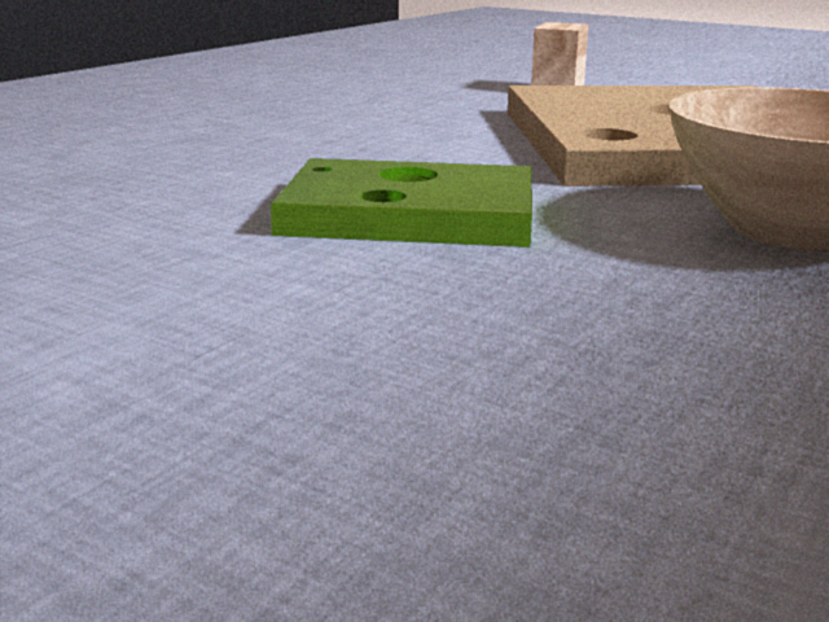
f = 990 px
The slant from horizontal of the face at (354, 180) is 0°.
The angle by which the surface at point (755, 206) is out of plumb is 37°.
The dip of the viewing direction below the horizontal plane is 23°.
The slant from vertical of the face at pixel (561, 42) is 0°.
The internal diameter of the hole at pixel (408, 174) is 1 inch.
